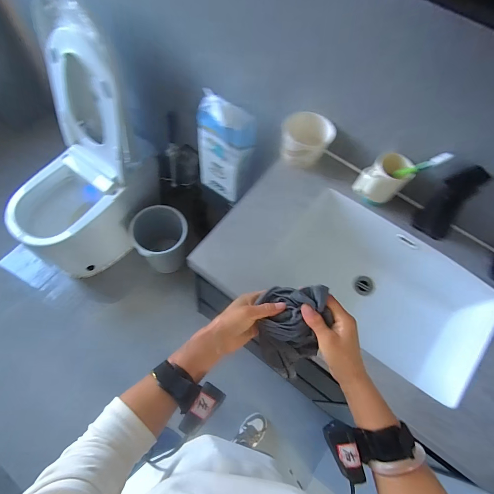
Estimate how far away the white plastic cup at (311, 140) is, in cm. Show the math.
Edges: (281, 136), (336, 136)
Physical size ≈ 14.2 cm
Apparent size = 336 - 281 = 55 px
Focal length ≈ 290 px
Depth = focal length * physical size / apparent size = 290 * 14.2 / 55 = 74.9 cm
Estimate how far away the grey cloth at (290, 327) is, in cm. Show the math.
Edges: (290, 287), (290, 379)
Physical size ≈ 13.3 cm
Apparent size = 379 - 287 = 92 px
Depth = focal length * physical size / apparent size = 290 * 13.3 / 92 = 41.9 cm
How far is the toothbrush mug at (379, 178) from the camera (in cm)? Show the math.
Edges: (362, 198), (405, 157)
Physical size ≈ 14.7 cm
Apparent size = sqrt((405 - 362)^2 + (198 - 157)^2) = 59 px
Depth = focal length * physical size / apparent size = 290 * 14.7 / 59 = 72.3 cm
